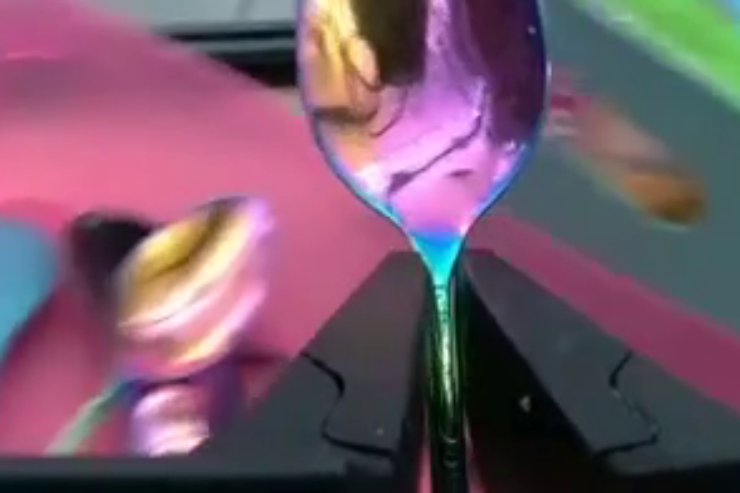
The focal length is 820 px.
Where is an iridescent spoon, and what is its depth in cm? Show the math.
Location: (190, 275)
Edges: (111, 309), (229, 353)
Apparent span = sqrt((229 - 111)^2 + (353 - 309)^2) = 126 px
Real span: about 3.1 cm
Distance = focal length * real span / apparent span = 820 * 3.1 / 126 = 20.2 cm
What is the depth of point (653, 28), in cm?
18.9
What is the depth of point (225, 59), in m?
0.313
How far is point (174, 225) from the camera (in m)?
0.220
